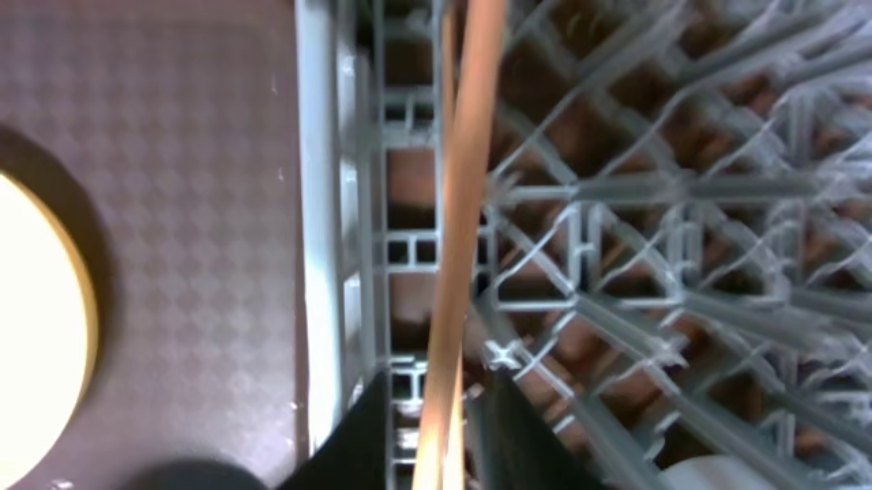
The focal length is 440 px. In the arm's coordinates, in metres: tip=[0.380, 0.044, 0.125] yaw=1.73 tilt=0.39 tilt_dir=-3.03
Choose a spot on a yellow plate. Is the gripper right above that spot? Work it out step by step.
Yellow plate: pixel (47, 291)
Where the gripper would land: (428, 301)
Gap right in the picture: about -0.191 m
Gap up in the picture: about 0.004 m
Picture right, in the arm's axes = (cos(yaw), sin(yaw)) = (cos(1.73), sin(1.73)) = (-0.159, 0.987)
Picture up, in the arm's axes = (-sin(yaw), cos(yaw)) = (-0.987, -0.159)
Move = gap right * picture right + gap up * picture up = -0.191 * (-0.159, 0.987) + 0.004 * (-0.987, -0.159) = (0.026, -0.189) m
New position = tip + move = (0.380, 0.044) + (0.026, -0.189) = (0.406, -0.145) m
Length of the move = sqrt(0.026^2 + (-0.189)^2) = 0.191 m
Lined up (within 0.02 m)? 0.191 >= 0.02, so no
